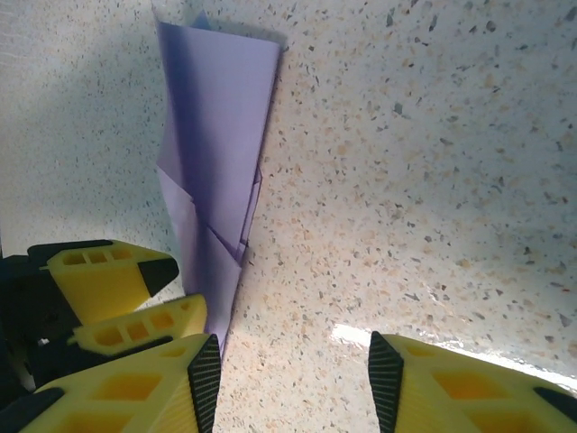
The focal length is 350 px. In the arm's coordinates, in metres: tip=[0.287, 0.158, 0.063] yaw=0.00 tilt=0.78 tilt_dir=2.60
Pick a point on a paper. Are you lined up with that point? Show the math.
Paper: pixel (219, 74)
Going straight down, the gripper lands at: (389, 298)
Offset right in the picture ≈ -0.094 m
Offset up in the picture ≈ 0.103 m
Picture right, in the arm's axes = (cos(yaw), sin(yaw)) = (cos(0.00), sin(0.00)) = (1.000, 0.000)
Picture up, in the arm's axes = (-sin(yaw), cos(yaw)) = (0.000, 1.000)
Move = offset right · picture right + offset up · picture up = -0.094 · (1.000, 0.000) + 0.103 · (0.000, 1.000) = (-0.094, 0.103) m
Goal = tip + move = (0.287, 0.158) + (-0.094, 0.103) = (0.193, 0.261) m
Distance to move = √((-0.094)² + 0.103²) = 0.139 m
Lined up (within 0.02 m)? 0.139 ≥ 0.02, so no
